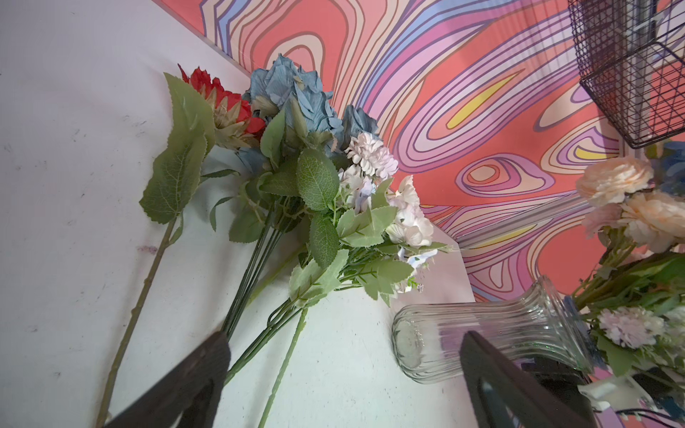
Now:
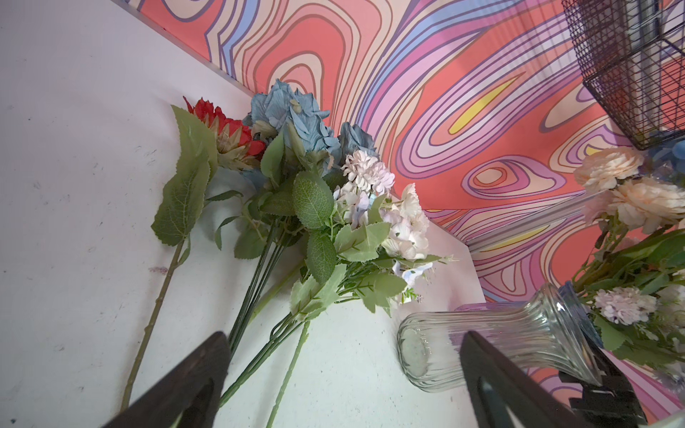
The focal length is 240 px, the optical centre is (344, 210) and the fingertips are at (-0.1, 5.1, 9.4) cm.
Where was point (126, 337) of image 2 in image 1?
[110, 320]
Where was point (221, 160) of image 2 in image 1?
[217, 136]
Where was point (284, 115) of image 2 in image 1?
[288, 91]
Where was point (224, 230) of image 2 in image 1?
[219, 211]
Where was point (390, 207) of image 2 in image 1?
[393, 193]
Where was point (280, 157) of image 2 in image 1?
[280, 137]
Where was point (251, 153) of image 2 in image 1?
[250, 130]
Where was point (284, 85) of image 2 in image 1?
[287, 60]
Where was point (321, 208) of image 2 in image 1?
[326, 189]
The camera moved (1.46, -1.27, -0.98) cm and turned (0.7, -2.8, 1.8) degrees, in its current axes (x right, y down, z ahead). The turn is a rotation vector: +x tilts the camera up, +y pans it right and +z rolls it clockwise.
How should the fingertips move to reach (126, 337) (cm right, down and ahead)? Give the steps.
Match in image 1: (110, 320)
Lens distortion: small, but non-square pixels can throw off triangulation
Depth ≈ 18.3 cm
Right of the camera ≈ -16.7 cm
Down from the camera ≈ 9.1 cm
Offset = (right, down, depth) − fingertips = (-16.7, 9.1, 18.3) − (-0.1, 5.1, 9.4) = (-16.6, 4.0, 8.9) cm
If I closed now, would that point be between the fingertips? no
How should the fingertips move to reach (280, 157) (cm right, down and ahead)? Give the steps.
Match in image 1: (280, 137)
Lens distortion: small
With the camera's turn undone = (280, 137) rotated by (-0.7, 2.8, -1.8) degrees = (290, 143)
Shift in y = 143 − 157 = -14 px
Pixels from centre = 143 − 210 = -67 px
Depth = (focal length × move down − pixels from centre × move ahead) ÷ shift = (240 × (-1.27) − (-67) × (-0.98)) ÷ (-14) = (-304.8 − 65.66) ÷ (-14) = -370.46 ÷ (-14) = 26.5 cm
Right of the camera ≈ -7.1 cm
Down from the camera ≈ -5.5 cm
Offset = (right, down, depth) − fingertips = (-7.1, -5.5, 26.5) − (-0.1, 5.1, 9.4) = (-7.0, -10.6, 17.1) cm
If I closed now, would that point be between the fingertips? no
